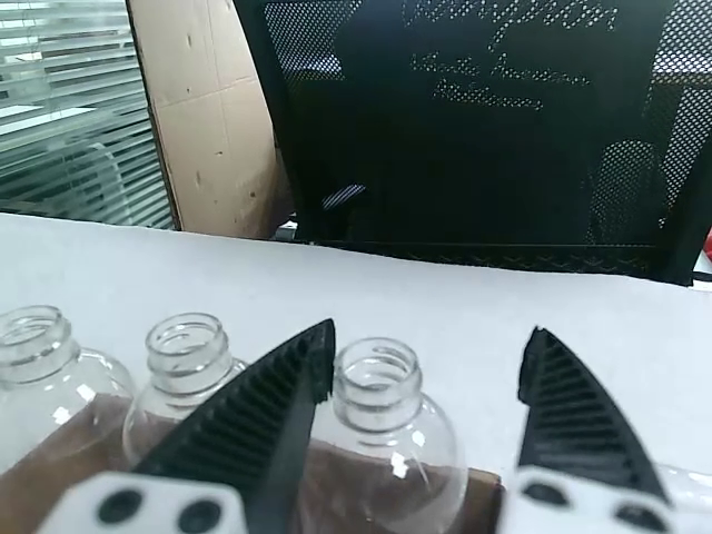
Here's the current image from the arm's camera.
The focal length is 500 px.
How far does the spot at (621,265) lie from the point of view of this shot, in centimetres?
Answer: 51.9 cm
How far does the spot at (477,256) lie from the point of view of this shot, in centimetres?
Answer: 54.1 cm
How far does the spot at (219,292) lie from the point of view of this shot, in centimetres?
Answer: 34.3 cm
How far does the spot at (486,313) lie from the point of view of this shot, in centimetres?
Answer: 33.8 cm
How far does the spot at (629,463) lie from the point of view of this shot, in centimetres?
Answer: 8.1 cm
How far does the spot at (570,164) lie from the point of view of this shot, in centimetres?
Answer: 46.6 cm
